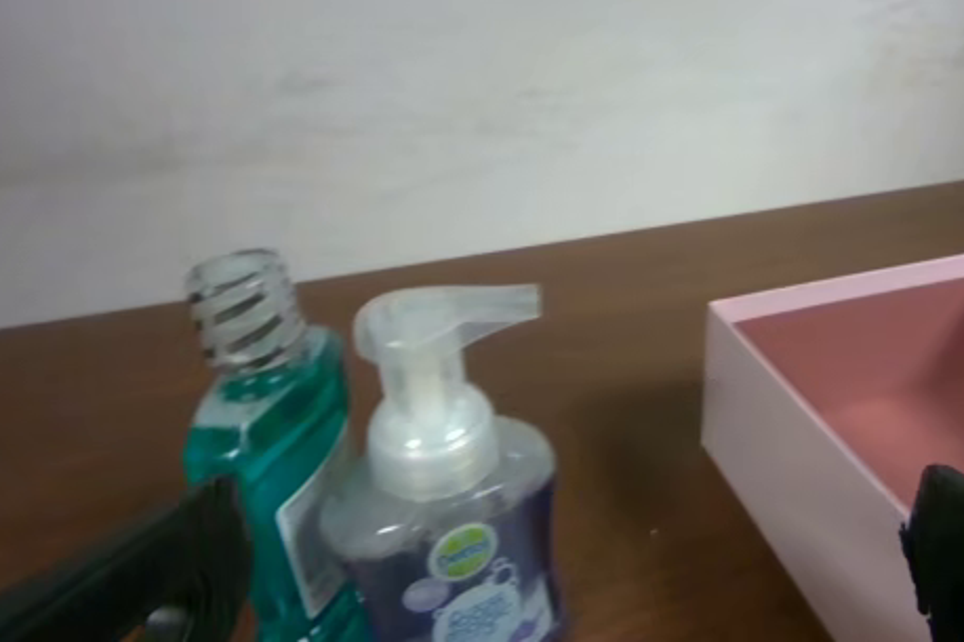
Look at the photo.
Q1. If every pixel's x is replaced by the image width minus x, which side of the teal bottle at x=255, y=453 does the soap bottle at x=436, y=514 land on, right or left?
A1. left

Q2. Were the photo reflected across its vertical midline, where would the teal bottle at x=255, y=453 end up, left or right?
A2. right

